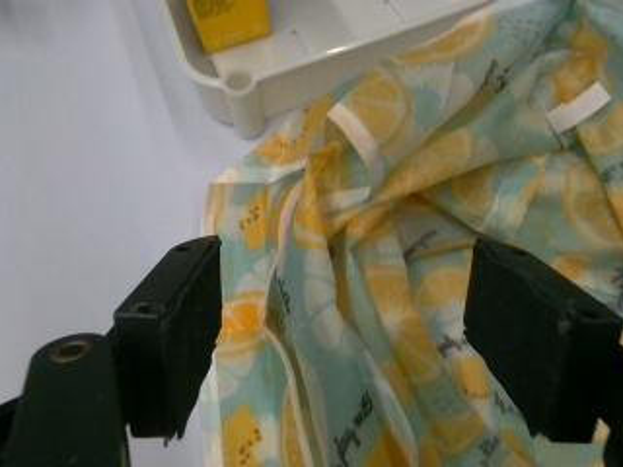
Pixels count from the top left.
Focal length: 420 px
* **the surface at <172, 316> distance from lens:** 6.8 cm
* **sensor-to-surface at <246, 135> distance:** 22.8 cm
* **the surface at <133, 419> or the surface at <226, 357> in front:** the surface at <133, 419>
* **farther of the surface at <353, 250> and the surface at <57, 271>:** the surface at <57, 271>
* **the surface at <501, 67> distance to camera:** 16.5 cm
